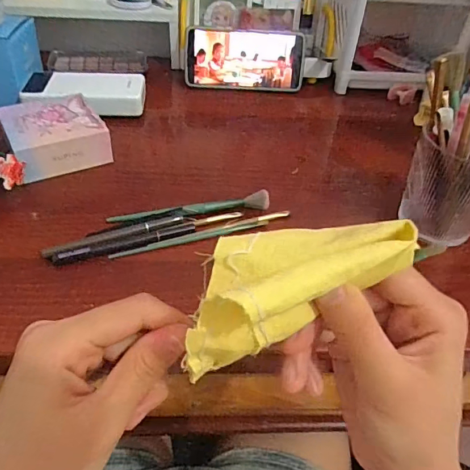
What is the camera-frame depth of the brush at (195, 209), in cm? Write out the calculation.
Edge pixels: (106, 219), (269, 203)
Real size across the line of sight ≈ 15.8 cm
Size in the image = √((269 − 106)² + (219 − 203)²) = 164 px
Focal length ≈ 440 px
Distance = focal length × real size ÷ size in the image = 440 × 15.8 ÷ 164 = 42.4 cm
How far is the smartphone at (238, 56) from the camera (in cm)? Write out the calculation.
Edge pixels: (185, 56), (304, 63)
Real size across the line of sight ≈ 16.9 cm
Size in the image = √((304 − 185)² + (63 − 56)²) = 119 px
Distance = focal length × real size ÷ size in the image = 440 × 16.9 ÷ 119 = 62.5 cm
